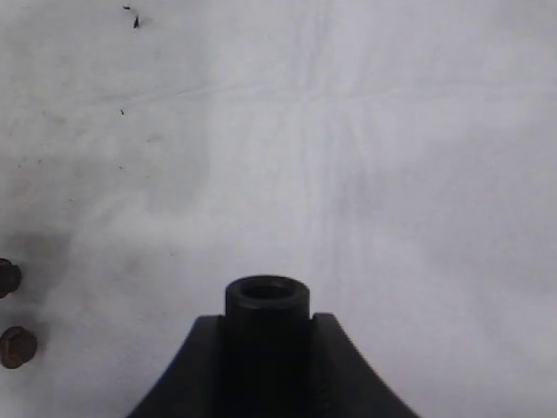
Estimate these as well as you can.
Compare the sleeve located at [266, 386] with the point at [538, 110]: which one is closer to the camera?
The sleeve located at [266, 386].
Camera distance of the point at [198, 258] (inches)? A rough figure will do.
10in.
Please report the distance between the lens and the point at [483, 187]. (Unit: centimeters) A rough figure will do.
24cm.
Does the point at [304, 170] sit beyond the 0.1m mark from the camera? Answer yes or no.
Yes.
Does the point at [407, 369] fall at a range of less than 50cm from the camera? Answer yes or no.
Yes.
